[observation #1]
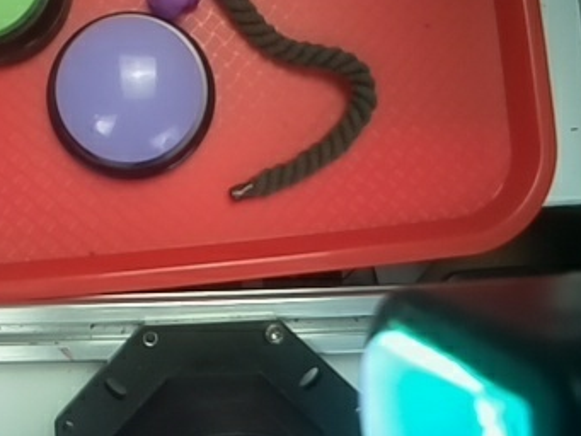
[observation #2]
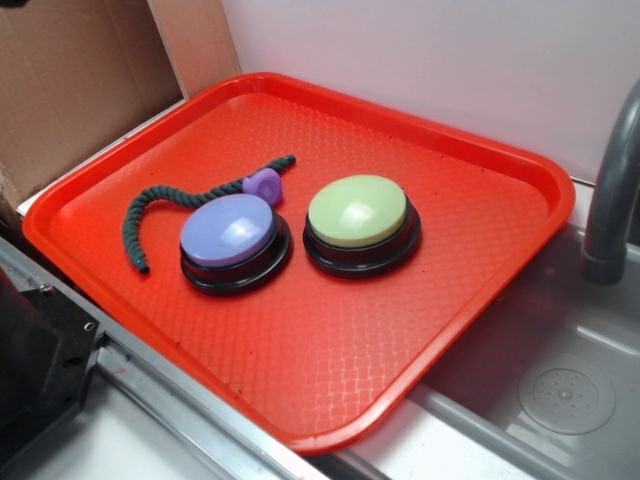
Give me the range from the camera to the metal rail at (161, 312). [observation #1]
279 millimeters

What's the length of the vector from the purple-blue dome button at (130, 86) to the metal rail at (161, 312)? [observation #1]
113 millimeters

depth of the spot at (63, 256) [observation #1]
282 millimeters

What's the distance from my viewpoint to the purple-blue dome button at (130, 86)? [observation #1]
254 millimeters

